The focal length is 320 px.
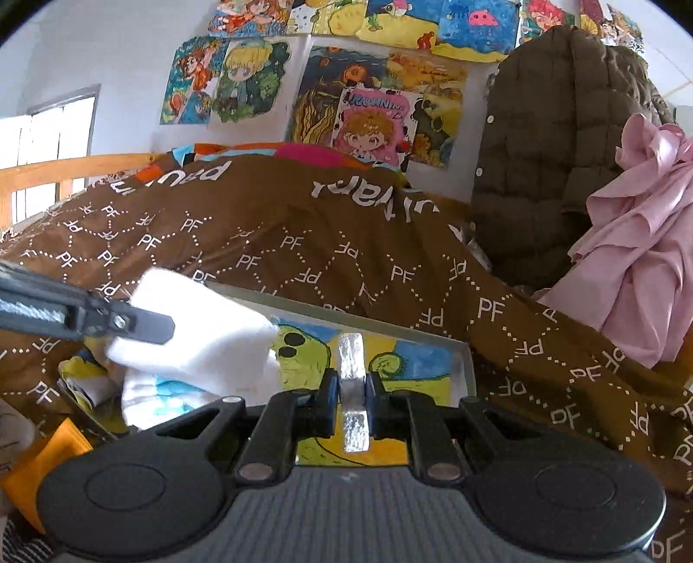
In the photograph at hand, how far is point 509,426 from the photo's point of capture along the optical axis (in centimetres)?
7.2

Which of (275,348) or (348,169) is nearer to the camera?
(275,348)

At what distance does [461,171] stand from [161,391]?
97.8 centimetres

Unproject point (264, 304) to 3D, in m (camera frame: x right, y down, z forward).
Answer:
(-0.107, 0.005, 0.389)

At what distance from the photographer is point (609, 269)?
26.8cm

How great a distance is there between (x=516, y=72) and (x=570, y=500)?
2.624ft

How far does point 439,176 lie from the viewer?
3.013 ft

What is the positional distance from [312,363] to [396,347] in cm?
9.3

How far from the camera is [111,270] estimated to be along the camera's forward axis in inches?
14.68

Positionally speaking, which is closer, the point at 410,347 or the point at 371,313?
the point at 410,347

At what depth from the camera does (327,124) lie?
2.927 feet

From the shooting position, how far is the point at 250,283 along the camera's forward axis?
43.0 centimetres

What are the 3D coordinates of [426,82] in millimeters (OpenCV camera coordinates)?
(234, -678, 810)

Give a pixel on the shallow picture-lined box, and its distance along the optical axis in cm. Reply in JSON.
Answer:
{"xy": [461, 360], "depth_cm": 32.4}

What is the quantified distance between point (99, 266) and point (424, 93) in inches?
37.63

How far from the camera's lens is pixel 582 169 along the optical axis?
1.308ft

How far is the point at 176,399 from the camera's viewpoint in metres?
0.177

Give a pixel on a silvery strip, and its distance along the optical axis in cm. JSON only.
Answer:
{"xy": [353, 360], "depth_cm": 13.5}

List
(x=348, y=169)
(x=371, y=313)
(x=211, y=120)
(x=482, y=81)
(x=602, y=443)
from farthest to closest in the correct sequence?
(x=211, y=120) > (x=482, y=81) > (x=348, y=169) > (x=371, y=313) > (x=602, y=443)
